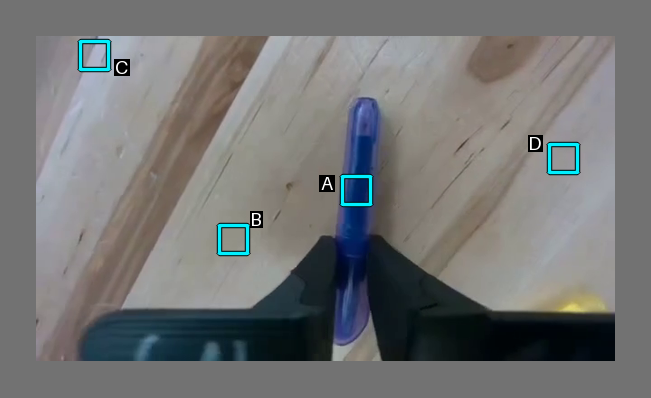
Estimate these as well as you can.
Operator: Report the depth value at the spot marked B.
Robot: About 8.5 cm from the camera.
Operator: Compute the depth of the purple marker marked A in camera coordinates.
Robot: It's about 8.1 cm away.
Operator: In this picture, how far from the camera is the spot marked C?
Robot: Close to 7.1 cm.
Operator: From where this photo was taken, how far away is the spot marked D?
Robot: Close to 7.7 cm.
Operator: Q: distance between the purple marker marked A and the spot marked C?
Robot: 7.3 cm
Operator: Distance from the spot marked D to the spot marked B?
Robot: It's about 9.3 cm.
